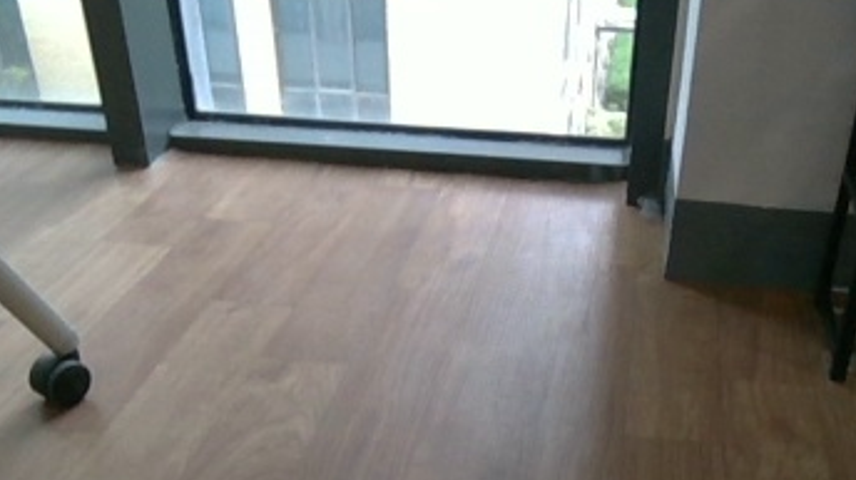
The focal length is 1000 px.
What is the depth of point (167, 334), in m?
1.169
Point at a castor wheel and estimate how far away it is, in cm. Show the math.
Position in the image: (60, 379)
Edges: (40, 357), (82, 399)
Size in the image = sqrt((82 - 40)^2 + (399 - 357)^2) = 59 px
Physical size ≈ 6.0 cm
Distance = focal length * physical size / size in the image = 1000 * 6.0 / 59 = 101.7 cm
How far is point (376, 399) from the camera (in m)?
1.069
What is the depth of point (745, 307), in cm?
125.5
